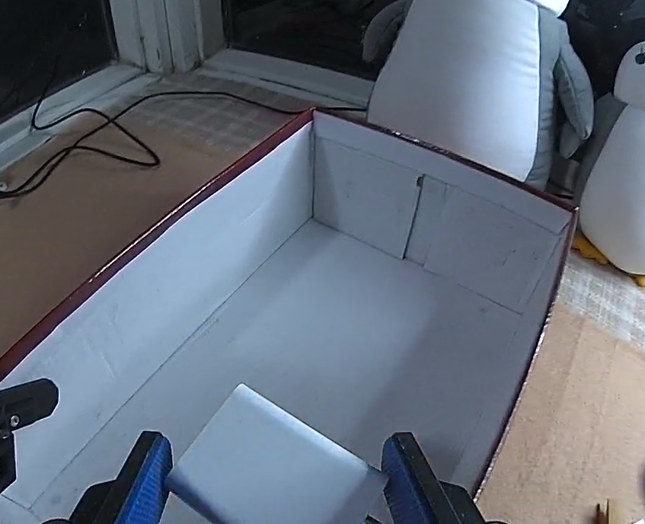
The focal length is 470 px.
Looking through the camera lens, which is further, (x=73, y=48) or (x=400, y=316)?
(x=73, y=48)

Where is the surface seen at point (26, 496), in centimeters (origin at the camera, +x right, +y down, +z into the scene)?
(-16.0, 12.5, 19.4)

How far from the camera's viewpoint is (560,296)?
349mm

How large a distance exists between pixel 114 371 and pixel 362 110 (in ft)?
1.36

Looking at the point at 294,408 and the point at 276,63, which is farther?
the point at 276,63

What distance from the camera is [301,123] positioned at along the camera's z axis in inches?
12.23

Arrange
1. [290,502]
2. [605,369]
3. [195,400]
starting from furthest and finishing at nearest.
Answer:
1. [605,369]
2. [195,400]
3. [290,502]

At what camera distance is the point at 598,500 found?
0.23 m

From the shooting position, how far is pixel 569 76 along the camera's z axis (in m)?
0.33

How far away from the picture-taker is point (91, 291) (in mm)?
196

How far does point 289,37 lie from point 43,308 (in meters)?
0.48

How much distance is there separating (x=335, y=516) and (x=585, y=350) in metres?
0.29

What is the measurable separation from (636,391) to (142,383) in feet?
1.14

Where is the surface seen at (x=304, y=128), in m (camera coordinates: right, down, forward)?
(-0.011, -0.092, 0.314)

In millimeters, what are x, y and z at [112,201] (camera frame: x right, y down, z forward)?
(-190, -59, 399)

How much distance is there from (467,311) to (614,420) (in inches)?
5.35

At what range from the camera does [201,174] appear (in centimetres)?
42.9

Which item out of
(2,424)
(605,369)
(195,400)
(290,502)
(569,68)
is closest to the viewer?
(290,502)

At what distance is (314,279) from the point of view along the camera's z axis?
338 mm

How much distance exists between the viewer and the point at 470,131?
0.35 meters

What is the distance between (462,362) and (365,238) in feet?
0.41

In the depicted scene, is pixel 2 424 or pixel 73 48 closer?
pixel 2 424

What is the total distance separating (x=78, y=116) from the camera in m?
0.52
